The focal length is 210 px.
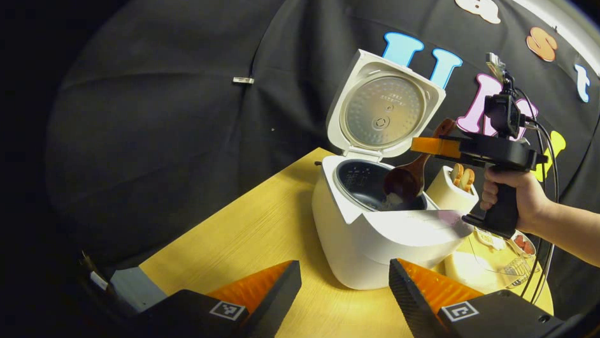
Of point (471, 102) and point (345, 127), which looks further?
point (471, 102)

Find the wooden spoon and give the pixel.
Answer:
(408, 176)

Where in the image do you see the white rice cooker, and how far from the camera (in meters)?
[379, 237], 0.205 meters

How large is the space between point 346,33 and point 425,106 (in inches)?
21.33

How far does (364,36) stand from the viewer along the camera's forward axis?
61.6 cm

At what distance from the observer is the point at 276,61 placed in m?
0.763

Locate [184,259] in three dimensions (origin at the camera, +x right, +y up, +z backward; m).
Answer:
(-0.218, -0.176, -0.289)

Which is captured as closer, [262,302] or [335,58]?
[262,302]

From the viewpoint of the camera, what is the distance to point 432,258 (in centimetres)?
22.7

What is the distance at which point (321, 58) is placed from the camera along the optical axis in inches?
27.73

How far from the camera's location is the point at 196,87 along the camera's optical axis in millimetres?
621

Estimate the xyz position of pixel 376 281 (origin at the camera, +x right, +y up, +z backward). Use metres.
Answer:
(0.107, -0.196, -0.249)

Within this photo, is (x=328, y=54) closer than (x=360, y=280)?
No

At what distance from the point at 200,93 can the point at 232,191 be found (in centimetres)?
59.7

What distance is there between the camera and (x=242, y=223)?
0.407m

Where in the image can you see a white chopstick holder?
(451, 191)

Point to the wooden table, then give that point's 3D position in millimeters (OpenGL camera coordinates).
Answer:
(239, 237), at (-124, -150, -371)

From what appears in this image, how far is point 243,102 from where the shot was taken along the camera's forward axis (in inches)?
33.57

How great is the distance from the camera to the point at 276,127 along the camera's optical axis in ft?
2.943

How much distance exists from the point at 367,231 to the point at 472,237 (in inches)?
22.67

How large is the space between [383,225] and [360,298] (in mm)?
195
